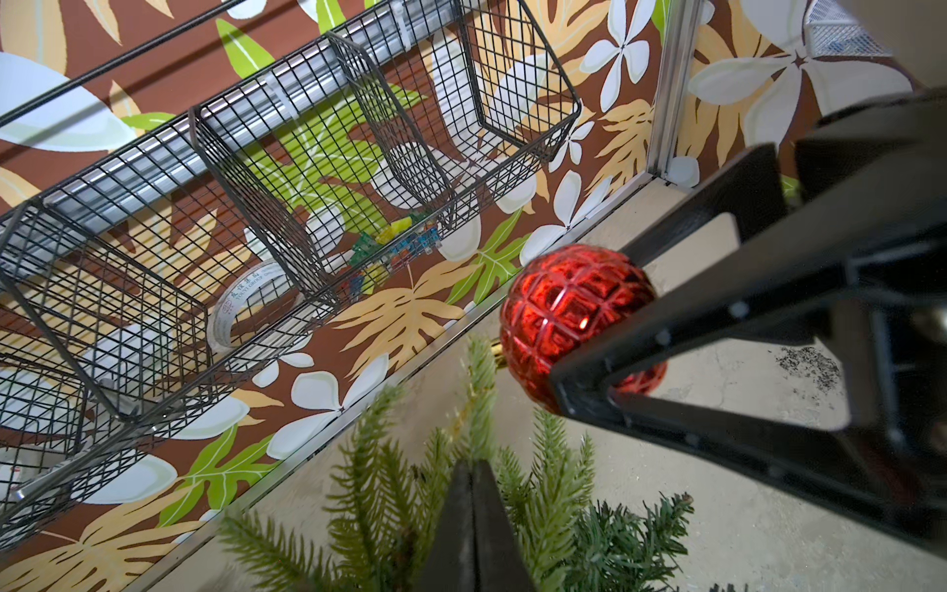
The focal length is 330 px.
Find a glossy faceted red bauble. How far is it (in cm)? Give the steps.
Position in the image: (580, 286)
Endpoints: (513, 374), (615, 252)
Apparent span = sqrt((615 - 513)^2 + (374 - 252)^2) = 159 px
Real span: about 4.8 cm
Depth = focal length * real span / apparent span = 330 * 4.8 / 159 = 10.0 cm
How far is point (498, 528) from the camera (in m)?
0.07
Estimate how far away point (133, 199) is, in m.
0.24
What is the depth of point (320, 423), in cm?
53.7
